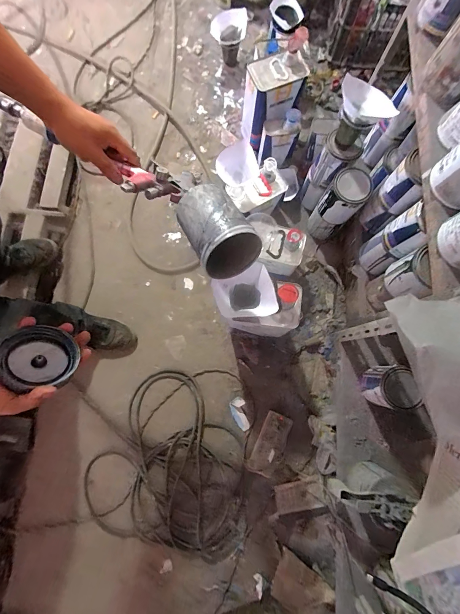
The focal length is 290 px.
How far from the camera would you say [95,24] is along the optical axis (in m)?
1.214

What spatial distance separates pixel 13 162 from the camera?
1.098m

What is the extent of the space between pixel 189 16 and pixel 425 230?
135.4 cm

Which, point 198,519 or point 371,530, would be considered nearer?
point 371,530

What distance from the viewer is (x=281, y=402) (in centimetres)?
93.6

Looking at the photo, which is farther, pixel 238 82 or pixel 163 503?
pixel 238 82

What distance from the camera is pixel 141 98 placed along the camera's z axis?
1.133 metres

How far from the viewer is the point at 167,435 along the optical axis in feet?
2.988

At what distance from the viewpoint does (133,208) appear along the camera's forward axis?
1.082 metres

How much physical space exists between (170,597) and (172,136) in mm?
1539

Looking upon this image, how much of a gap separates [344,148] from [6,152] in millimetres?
1216

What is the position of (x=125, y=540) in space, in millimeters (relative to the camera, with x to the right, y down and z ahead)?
(-316, 704, 885)

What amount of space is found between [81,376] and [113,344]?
0.157 metres

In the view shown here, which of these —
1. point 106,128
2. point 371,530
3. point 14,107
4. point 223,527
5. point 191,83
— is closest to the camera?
point 106,128

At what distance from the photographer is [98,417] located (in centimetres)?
94.1

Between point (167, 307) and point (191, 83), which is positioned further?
point (191, 83)

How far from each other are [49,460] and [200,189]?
0.968 metres

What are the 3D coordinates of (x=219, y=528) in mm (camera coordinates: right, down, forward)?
(-32, 651, 860)

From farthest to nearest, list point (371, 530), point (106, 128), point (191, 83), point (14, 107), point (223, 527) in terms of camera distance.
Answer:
point (191, 83)
point (223, 527)
point (371, 530)
point (14, 107)
point (106, 128)

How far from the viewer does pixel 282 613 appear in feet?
2.661

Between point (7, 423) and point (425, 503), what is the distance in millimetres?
1114

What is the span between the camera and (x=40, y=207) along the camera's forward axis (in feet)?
3.418

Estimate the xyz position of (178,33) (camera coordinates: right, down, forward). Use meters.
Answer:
(-0.216, -1.138, 1.218)
